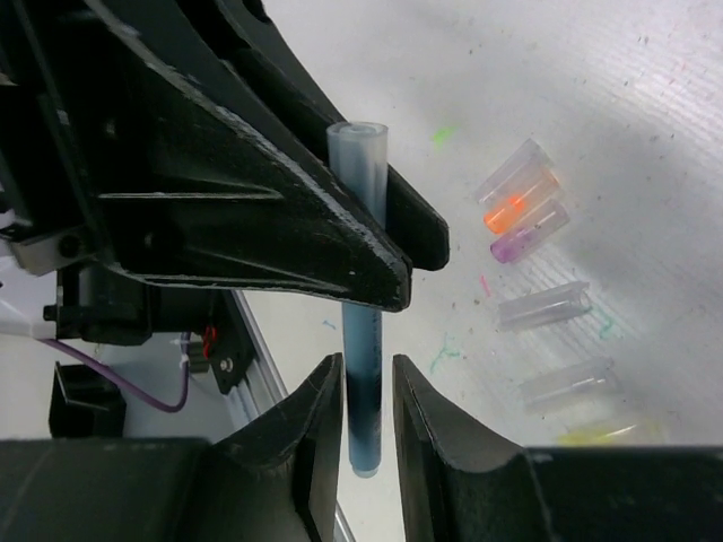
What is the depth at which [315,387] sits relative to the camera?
0.349 ft

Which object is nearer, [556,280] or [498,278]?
[556,280]

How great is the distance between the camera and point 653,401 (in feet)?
0.585

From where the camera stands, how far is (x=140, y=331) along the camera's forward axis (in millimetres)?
393

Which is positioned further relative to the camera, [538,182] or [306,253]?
[538,182]

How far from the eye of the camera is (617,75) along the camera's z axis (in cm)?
19.5

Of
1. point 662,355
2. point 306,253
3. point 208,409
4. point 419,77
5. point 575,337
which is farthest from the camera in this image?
point 208,409

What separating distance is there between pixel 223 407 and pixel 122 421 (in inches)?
13.07

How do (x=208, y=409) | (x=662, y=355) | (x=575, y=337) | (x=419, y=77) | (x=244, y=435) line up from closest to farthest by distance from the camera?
(x=244, y=435)
(x=662, y=355)
(x=575, y=337)
(x=419, y=77)
(x=208, y=409)

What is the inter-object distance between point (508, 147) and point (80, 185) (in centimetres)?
19.7

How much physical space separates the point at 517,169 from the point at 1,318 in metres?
0.381

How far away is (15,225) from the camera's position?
11.2 centimetres

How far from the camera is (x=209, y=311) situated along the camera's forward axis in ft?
1.477

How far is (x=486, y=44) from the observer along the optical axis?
0.247 m

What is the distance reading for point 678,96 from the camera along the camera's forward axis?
178 mm

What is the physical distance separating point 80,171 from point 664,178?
0.668 ft

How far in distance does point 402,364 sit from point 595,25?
0.187 metres

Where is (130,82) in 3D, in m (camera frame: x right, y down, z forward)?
(-0.054, -0.044, 0.099)

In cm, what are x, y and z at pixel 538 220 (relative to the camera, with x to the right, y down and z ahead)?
(8.3, -2.8, 21.9)

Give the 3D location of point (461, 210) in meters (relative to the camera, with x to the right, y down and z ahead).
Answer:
(0.052, -0.039, 0.254)

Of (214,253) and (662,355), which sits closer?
(214,253)

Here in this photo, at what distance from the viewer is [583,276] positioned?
7.95 inches
